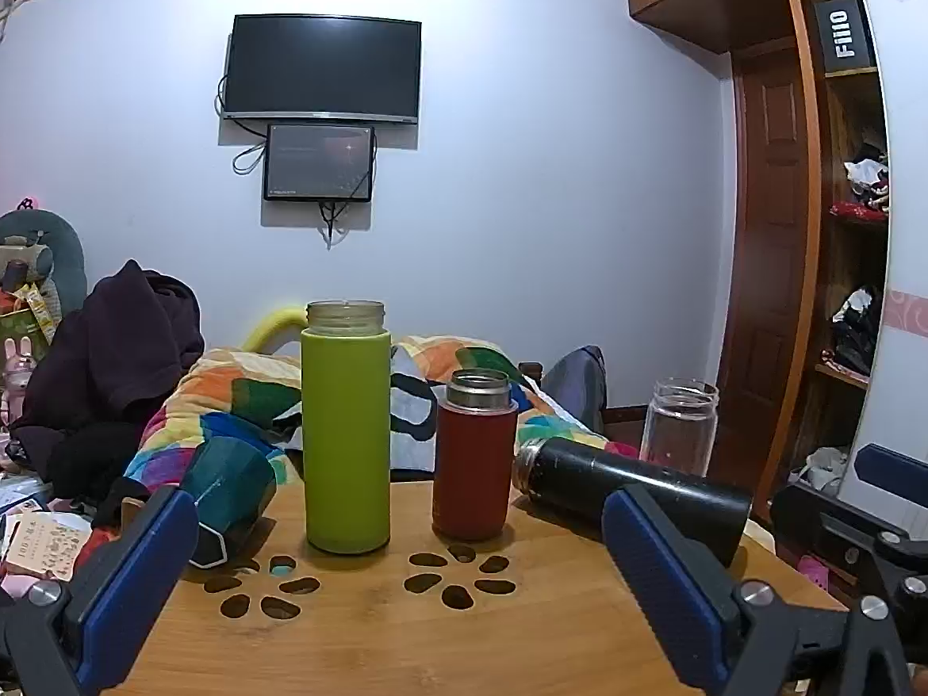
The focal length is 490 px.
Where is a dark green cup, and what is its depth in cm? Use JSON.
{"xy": [227, 496], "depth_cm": 30.7}
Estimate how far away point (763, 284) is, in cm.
193.2
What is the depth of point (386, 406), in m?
0.333
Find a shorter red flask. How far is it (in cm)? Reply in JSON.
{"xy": [474, 457], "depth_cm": 34.2}
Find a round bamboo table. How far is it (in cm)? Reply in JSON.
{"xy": [401, 694], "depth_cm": 20.4}
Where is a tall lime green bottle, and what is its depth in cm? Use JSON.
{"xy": [345, 425], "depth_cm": 31.7}
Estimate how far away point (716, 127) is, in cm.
204.1
